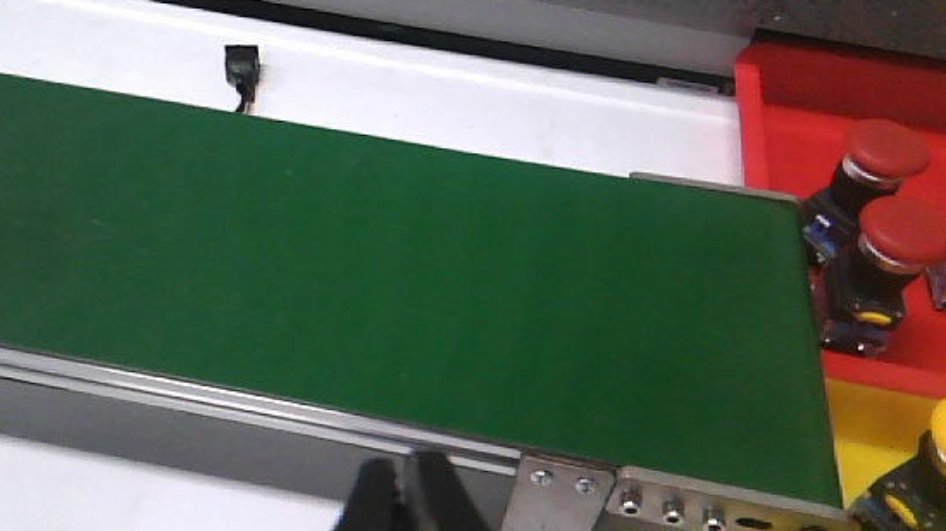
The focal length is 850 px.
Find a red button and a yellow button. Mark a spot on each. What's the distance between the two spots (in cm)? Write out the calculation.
Red button: at (884, 147), depth: about 39.5 cm
Yellow button: at (943, 423), depth: about 30.4 cm
Offset across the image: about 11.7 cm
Depth offset = 39.5 - 30.4 = 9.1 cm
Straight-line distance = sqrt(offset across the image^2 + depth offset^2) = sqrt(11.7^2 + 9.1^2) = 14.8 cm
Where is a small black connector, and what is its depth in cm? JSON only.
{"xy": [242, 59], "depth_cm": 52.1}
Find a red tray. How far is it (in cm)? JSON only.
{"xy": [802, 90], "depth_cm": 52.1}
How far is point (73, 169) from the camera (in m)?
0.38
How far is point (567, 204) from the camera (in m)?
0.37
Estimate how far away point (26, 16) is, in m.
0.56
